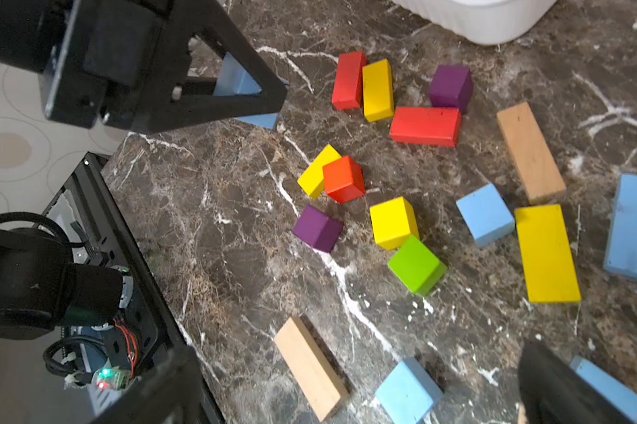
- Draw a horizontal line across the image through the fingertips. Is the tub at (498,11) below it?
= no
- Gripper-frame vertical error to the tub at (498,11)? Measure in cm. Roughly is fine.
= up by 8
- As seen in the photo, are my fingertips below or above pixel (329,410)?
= above
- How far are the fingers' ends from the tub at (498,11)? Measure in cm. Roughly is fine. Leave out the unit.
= 27
